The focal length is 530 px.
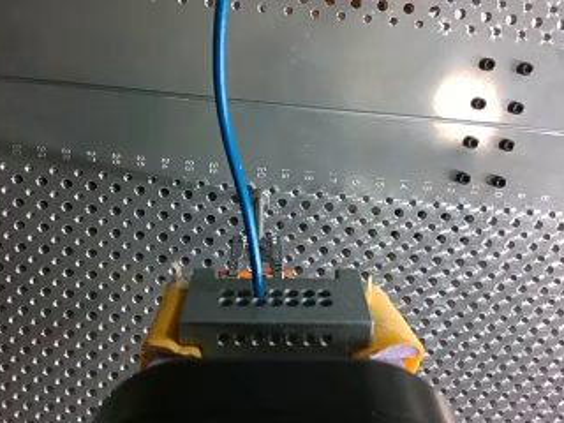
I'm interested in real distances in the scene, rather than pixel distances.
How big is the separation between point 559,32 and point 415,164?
0.145m

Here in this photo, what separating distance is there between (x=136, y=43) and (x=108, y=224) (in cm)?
15.0

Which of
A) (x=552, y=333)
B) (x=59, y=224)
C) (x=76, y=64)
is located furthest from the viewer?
(x=552, y=333)

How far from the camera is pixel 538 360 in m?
0.499

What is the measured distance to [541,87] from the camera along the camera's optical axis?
430mm

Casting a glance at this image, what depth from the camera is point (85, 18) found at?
40.3 centimetres

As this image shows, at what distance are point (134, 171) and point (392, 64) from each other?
0.224 m

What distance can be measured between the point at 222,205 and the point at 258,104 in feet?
0.290

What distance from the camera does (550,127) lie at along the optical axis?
439mm

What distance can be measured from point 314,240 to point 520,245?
17.9 centimetres

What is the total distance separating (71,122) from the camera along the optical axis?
16.68 inches

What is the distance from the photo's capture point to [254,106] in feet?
1.397

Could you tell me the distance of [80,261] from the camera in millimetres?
459

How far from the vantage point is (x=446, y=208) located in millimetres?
455

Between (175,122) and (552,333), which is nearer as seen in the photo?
(175,122)

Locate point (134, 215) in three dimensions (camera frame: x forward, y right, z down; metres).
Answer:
(0.447, -0.125, 0.004)

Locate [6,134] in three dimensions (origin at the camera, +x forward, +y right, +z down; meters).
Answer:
(0.424, -0.221, -0.061)

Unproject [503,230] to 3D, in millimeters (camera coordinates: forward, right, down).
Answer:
(462, 190, 16)

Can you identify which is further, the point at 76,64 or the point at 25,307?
the point at 25,307

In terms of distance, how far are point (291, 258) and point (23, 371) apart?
27.1 centimetres

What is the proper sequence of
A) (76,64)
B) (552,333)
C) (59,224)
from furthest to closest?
(552,333) → (59,224) → (76,64)

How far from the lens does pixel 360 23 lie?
0.412 meters
